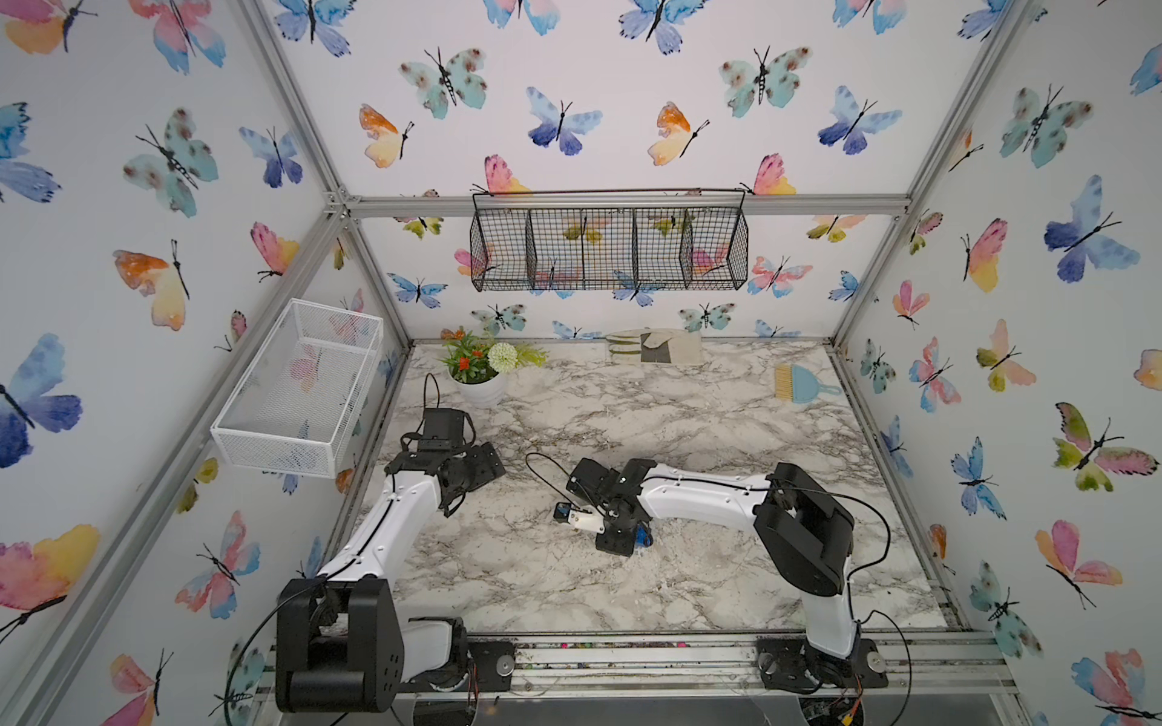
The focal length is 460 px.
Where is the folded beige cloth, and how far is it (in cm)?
(664, 346), 122.3 cm
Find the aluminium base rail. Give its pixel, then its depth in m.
(430, 656), 0.596 m
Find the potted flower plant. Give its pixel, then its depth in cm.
(477, 367), 98.6 cm
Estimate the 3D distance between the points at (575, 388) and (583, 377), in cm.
3.9
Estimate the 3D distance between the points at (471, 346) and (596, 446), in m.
0.352
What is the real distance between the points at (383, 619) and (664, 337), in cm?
97.0
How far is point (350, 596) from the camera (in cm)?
43.8
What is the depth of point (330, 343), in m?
0.824
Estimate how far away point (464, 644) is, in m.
0.687
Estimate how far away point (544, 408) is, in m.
1.100
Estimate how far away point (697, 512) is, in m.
0.573
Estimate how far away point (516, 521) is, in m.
0.918
